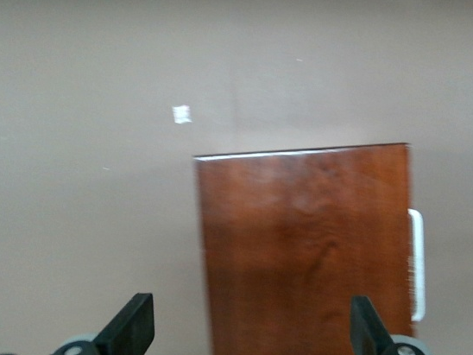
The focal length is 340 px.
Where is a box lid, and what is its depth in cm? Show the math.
Pixel: (305, 260)
Endpoints: (206, 273), (411, 258)
Size in the image = √((411 − 206)² + (273 − 258)²) = 206 px
Real size ≈ 25.0 cm
Depth = focal length × real size / size in the image = 340 × 25.0 / 206 = 41.3 cm
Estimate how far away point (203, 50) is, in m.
0.584
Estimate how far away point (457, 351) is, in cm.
64.4
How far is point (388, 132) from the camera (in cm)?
60.8
